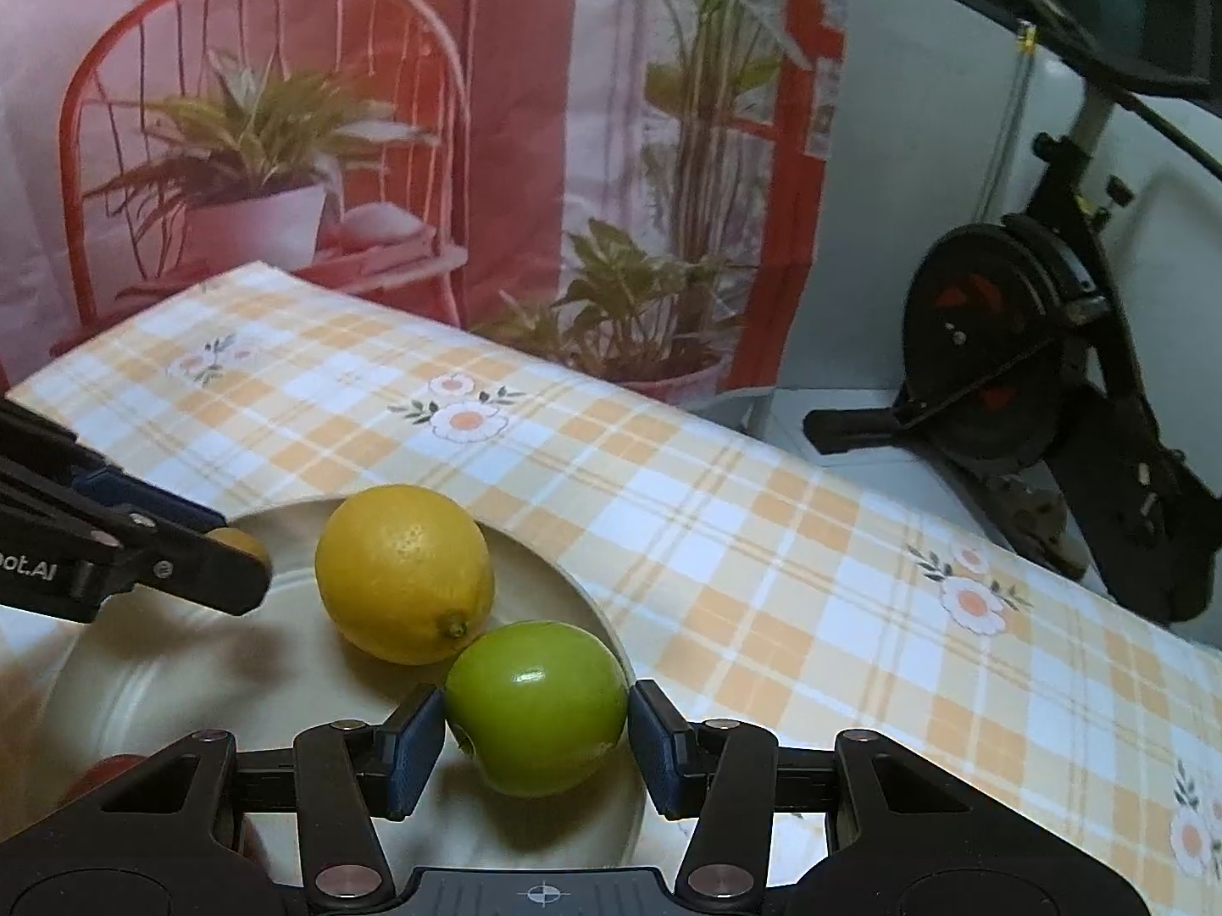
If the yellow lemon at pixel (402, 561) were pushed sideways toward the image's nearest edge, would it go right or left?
left
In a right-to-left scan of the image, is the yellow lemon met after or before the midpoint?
after
